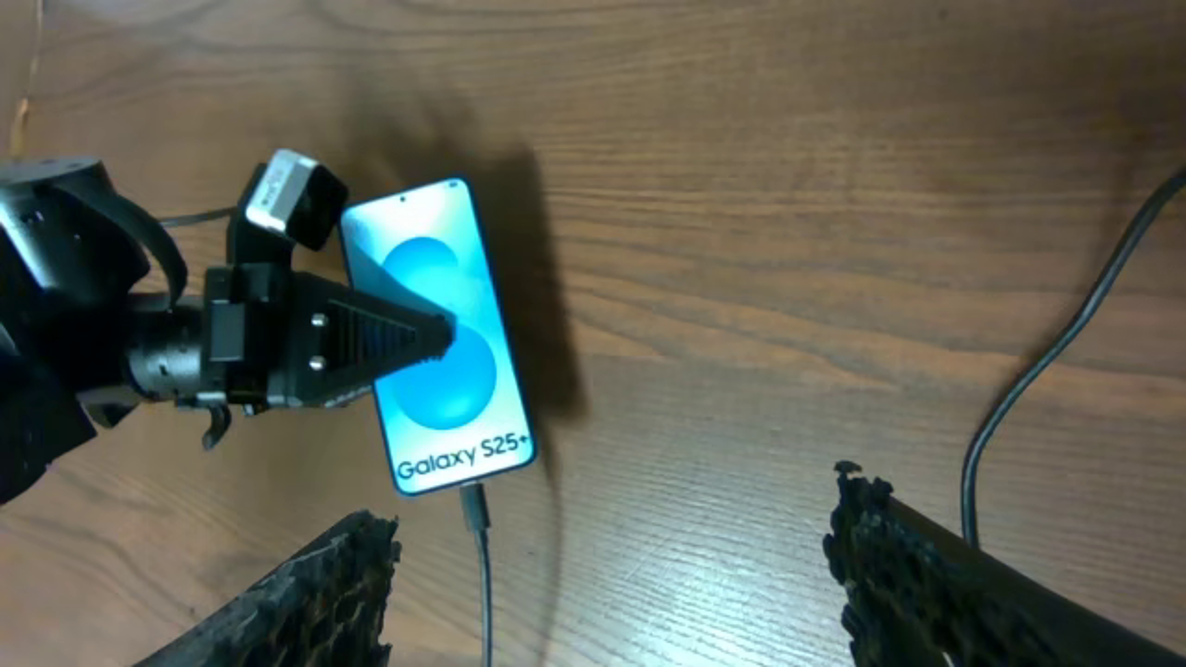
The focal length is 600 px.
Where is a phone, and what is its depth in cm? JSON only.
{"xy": [458, 438], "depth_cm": 29.5}
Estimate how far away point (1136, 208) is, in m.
0.23
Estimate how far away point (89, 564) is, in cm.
56.0
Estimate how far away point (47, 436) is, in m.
0.27
